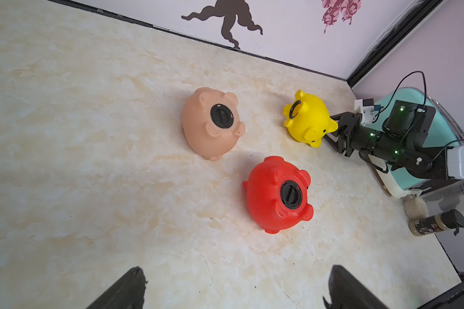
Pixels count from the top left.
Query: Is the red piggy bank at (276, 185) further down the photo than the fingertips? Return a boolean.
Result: False.
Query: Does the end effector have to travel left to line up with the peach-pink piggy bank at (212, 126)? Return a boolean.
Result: True
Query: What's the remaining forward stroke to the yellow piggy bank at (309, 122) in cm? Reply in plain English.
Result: I'd say 39.0 centimeters.
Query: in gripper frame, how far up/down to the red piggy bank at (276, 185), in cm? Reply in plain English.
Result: For the arm to point straight at the red piggy bank at (276, 185), its up/down shift in the gripper's own frame is 8.8 centimeters down.
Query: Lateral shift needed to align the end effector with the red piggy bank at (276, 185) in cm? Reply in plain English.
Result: 6.6 centimeters right, roughly.
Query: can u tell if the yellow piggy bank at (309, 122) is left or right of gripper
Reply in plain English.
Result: Should be right.
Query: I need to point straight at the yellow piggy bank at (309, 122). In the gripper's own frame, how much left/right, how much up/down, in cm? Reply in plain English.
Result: Move the gripper 16.9 centimeters right and 4.9 centimeters down.
